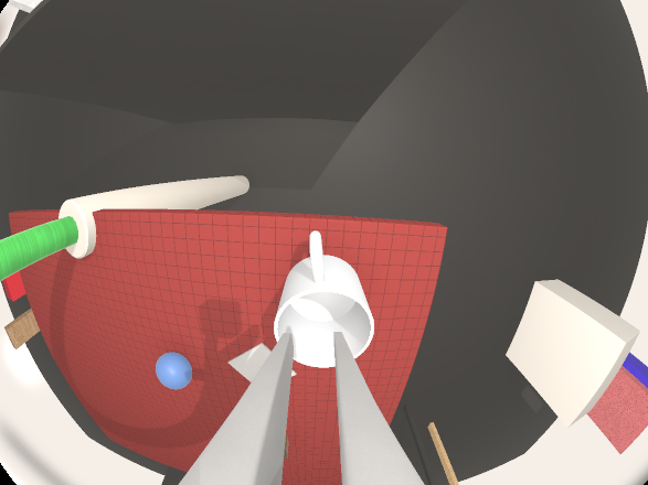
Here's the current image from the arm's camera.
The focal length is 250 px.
Input: please estimate depth for the mug at (324, 308)
Roughly is fine. Reply in plain English.
Output: In camera coordinates, the mug at (324, 308) has a depth of 28 cm.
Input: how much deeper in the frame is the tile at (252, 362) than pixel (291, 316)
Roughly is fine. Reply in plain English.
Output: Behind pixel (291, 316), at a greater camera distance, sits the tile at (252, 362), by 4 cm.
Input: Tell me how far into the scene pixel (503, 92) sits, measured from the camera. Roughly is fine. Reply in plain English.
Output: The distance between the lens and pixel (503, 92) is 96 cm.
Input: Is the ball at (173, 370) less than 50 cm away from where the picture was taken?
Output: Yep.
Input: Any idea how far the tile at (252, 362) is from the mug at (324, 308)? Roughly is fine. Reply in plain English.
Output: The actual distance between the tile at (252, 362) and the mug at (324, 308) is close to 14 cm.
Input: For this image, is pixel (456, 335) less than 300 cm away from the camera?
Output: Yep.
